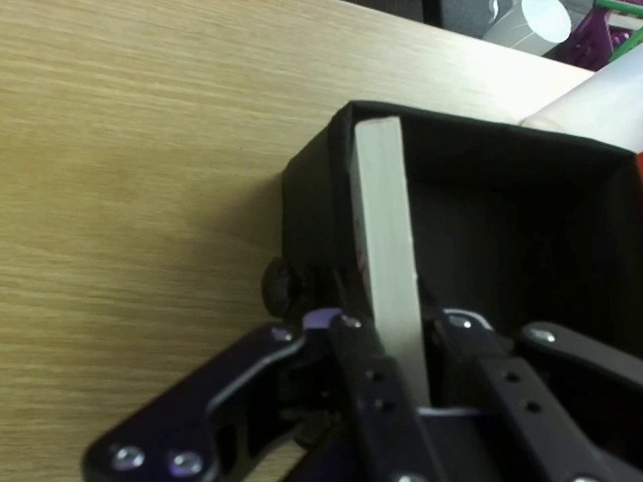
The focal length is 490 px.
Question: I need to know which is nearer the camera, the box at (307, 207) or the book at (388, 207).
1. the book
2. the box
Answer: 1

Question: I need to know which is nearer the camera, point (117, 45) or point (484, 363).
1. point (117, 45)
2. point (484, 363)
Answer: 2

Question: I need to know which is nearer the camera, point (84, 302) or point (544, 46).
1. point (84, 302)
2. point (544, 46)
Answer: 1

Question: I need to know which is nearer the camera, point (457, 379) or point (303, 55).
1. point (457, 379)
2. point (303, 55)
Answer: 1

